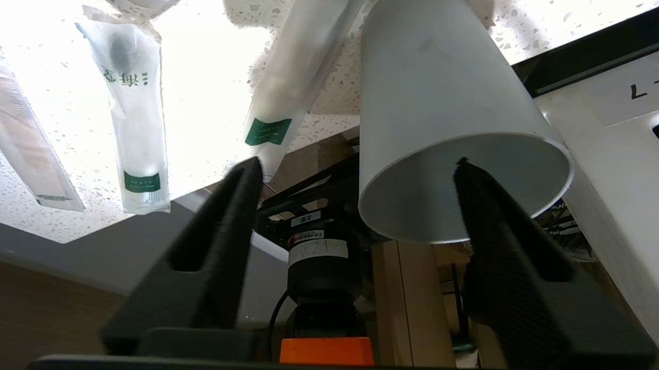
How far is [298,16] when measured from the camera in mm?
174

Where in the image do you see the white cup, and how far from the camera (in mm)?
(442, 100), 113 mm

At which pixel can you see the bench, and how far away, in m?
[522,21], 0.189 m

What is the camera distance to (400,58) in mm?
137

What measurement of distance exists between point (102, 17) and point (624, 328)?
0.243 metres

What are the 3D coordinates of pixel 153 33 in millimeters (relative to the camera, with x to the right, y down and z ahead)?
(-99, -85, 194)

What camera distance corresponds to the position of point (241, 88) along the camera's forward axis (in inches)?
8.88

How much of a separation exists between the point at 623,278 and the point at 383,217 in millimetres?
211

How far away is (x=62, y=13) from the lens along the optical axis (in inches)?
7.29

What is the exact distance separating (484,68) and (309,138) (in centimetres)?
15.9

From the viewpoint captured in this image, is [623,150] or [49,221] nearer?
[623,150]

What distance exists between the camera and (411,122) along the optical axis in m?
0.114

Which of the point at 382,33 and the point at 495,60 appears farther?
the point at 382,33

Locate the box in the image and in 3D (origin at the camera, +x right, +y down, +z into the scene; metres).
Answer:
(601,132), at (0.195, -0.038, 0.244)

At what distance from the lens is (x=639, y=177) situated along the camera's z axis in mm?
219

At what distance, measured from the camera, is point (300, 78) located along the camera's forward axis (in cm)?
20.3

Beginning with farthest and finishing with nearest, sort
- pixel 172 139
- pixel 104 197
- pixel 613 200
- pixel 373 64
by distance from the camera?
1. pixel 104 197
2. pixel 172 139
3. pixel 613 200
4. pixel 373 64

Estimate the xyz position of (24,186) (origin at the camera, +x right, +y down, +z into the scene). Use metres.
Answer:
(-0.274, 0.001, 0.310)

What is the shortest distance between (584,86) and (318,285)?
0.295m

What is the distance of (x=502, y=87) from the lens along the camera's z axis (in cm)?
11.5
